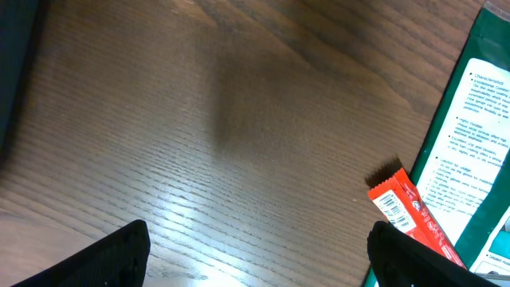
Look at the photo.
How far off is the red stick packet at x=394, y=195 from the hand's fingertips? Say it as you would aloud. Fourteen centimetres
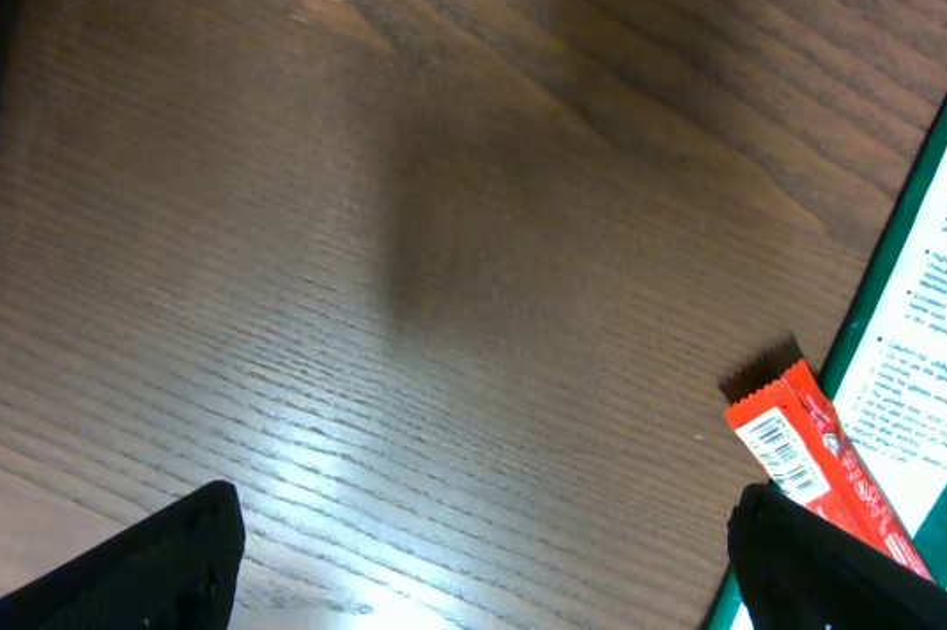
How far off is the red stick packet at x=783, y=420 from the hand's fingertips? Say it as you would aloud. Fourteen centimetres
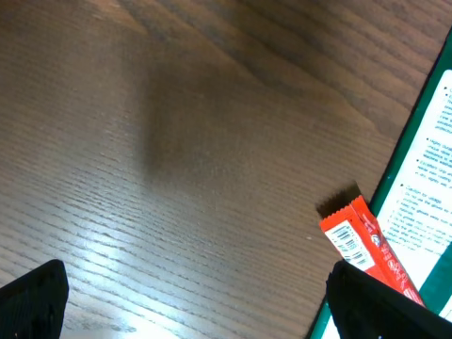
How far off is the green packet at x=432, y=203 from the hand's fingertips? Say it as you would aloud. Eighteen centimetres
